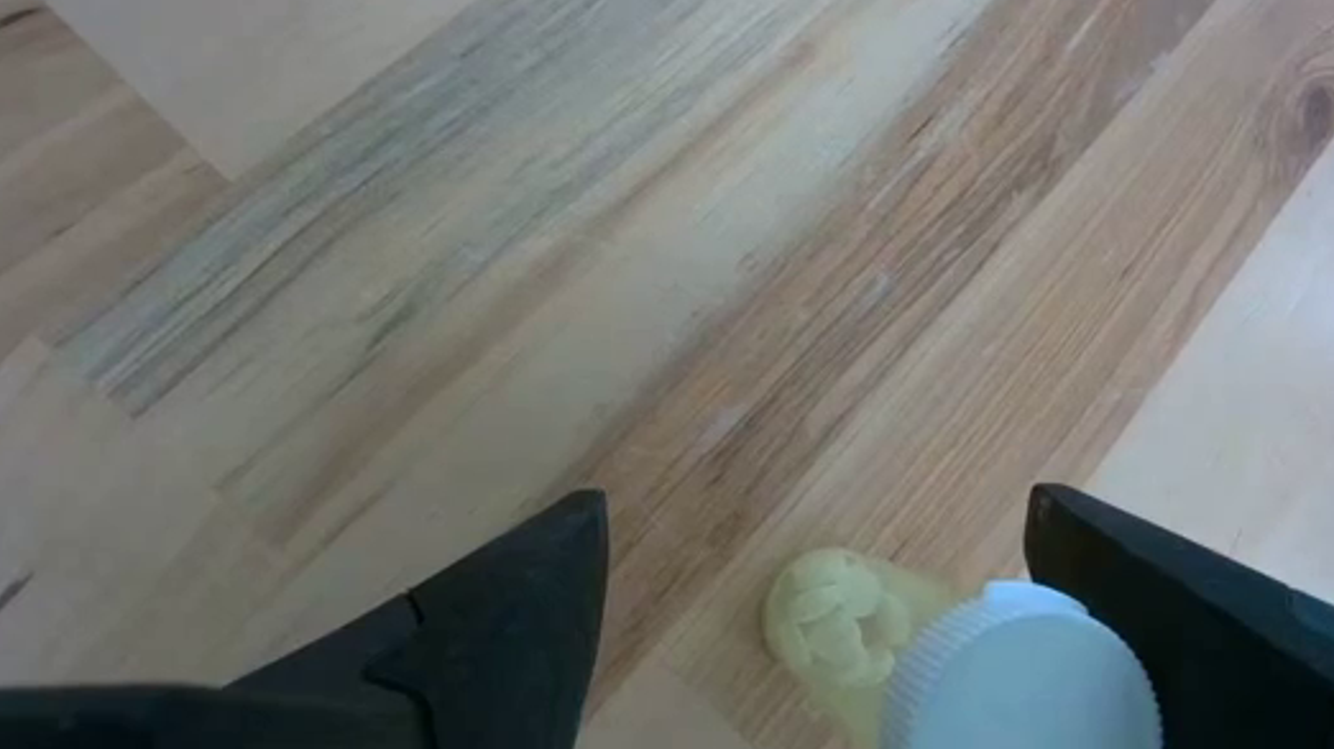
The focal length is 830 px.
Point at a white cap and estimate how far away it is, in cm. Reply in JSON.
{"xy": [1020, 719], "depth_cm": 7.1}
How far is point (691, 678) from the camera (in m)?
0.127
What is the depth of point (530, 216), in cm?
12.3
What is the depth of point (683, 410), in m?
0.129
